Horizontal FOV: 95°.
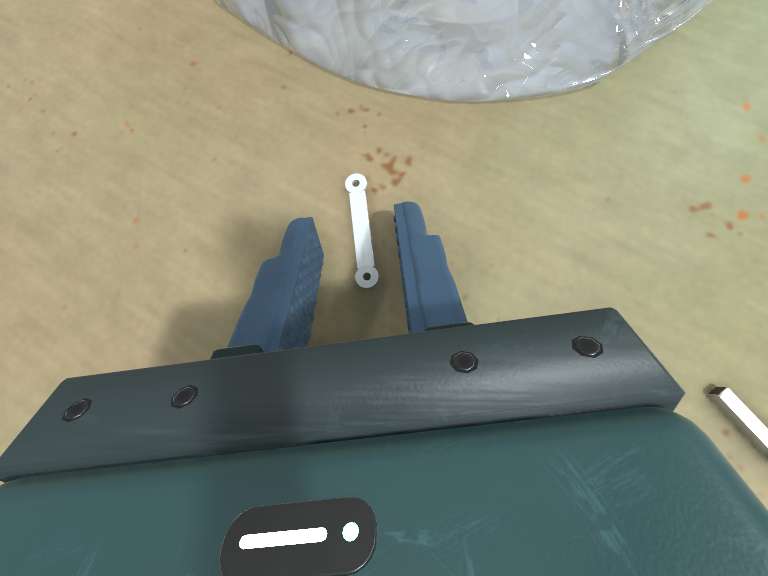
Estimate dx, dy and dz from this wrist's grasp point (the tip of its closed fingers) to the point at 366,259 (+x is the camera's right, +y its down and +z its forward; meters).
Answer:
(0.003, 0.011, 0.017)

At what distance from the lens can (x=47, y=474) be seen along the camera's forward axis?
0.189 ft

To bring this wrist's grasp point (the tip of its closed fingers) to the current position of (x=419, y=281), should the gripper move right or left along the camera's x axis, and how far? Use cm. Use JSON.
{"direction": "right", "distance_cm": 2.2}

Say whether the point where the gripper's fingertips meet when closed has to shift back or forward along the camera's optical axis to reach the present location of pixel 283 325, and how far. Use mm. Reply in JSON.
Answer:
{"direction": "back", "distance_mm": 55}

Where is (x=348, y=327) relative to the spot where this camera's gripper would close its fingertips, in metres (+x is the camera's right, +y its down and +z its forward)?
(-0.005, 0.043, 0.012)

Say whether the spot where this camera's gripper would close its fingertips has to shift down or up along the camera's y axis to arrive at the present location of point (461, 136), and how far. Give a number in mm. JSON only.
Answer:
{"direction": "up", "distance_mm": 53}

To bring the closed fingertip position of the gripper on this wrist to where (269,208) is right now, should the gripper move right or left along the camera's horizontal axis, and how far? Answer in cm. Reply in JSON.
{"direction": "left", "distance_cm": 4.7}

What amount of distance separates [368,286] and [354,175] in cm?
5.8

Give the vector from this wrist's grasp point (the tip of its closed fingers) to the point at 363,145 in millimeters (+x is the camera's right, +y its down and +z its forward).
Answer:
(1, -50, 33)

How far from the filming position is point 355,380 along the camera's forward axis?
0.199ft

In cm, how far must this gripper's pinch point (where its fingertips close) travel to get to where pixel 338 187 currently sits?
4.1

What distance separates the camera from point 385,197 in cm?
17.5

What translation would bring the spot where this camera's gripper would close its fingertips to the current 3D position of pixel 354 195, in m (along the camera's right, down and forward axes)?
(-0.003, -0.022, 0.025)

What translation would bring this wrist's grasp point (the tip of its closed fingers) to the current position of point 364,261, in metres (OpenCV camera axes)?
(0.002, 0.012, 0.016)

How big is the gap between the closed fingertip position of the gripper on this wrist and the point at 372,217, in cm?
2.6

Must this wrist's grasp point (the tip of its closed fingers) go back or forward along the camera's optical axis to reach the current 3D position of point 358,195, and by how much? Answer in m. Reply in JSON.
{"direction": "forward", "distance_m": 0.025}

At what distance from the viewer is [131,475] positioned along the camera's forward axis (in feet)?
0.173

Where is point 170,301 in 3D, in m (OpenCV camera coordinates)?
(-0.105, 0.007, 0.173)
